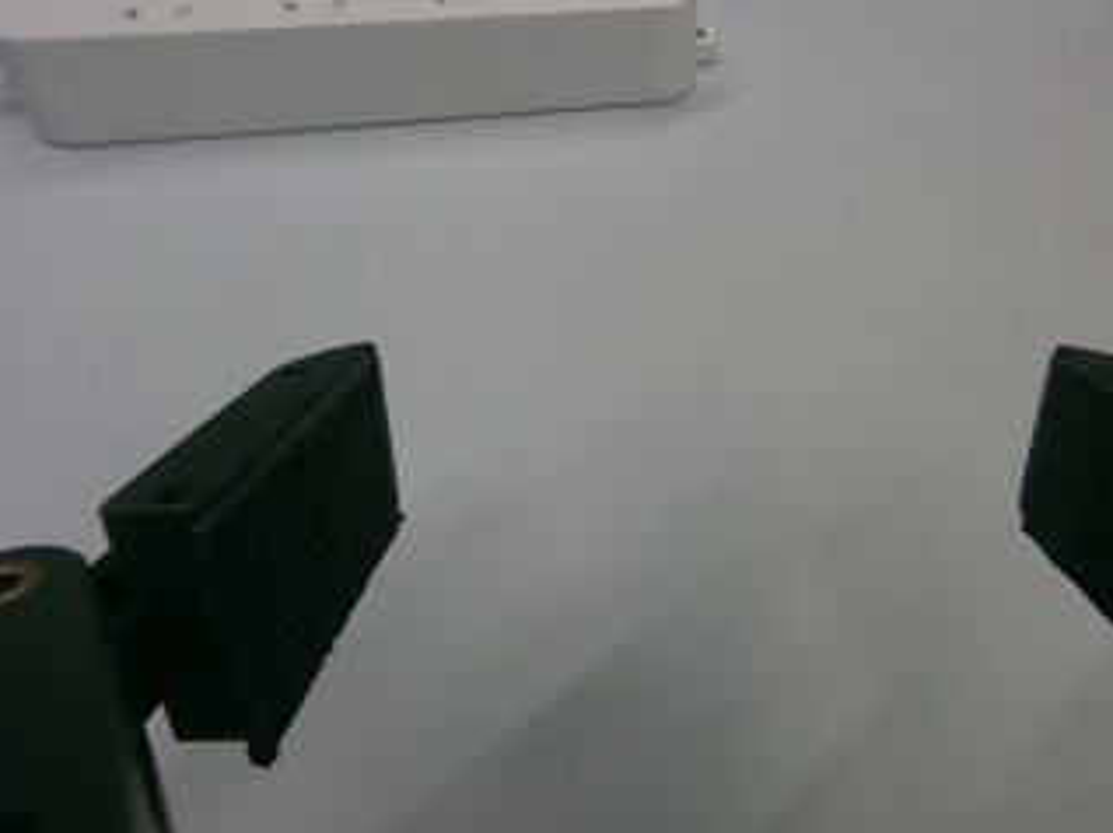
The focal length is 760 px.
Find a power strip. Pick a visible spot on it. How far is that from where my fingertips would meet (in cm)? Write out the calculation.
Where the fingertips would meet: pixel (722, 433), depth ≈ 11.2 cm
Power strip: pixel (348, 61), depth ≈ 22.1 cm
Forward = object depth − fingertip depth = 22.1 − 11.2 = 10.9 cm
Right of the fingertips ≈ -10.0 cm
Down from the fingertips ≈ -10.7 cm
Straight-line distance = √(forward² + right² + down²) = √(10.9² + (-10.0)² + (-10.7)²) = 18.3 cm
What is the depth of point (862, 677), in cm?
13.0
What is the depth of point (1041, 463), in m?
0.095
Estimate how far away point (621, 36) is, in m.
0.232
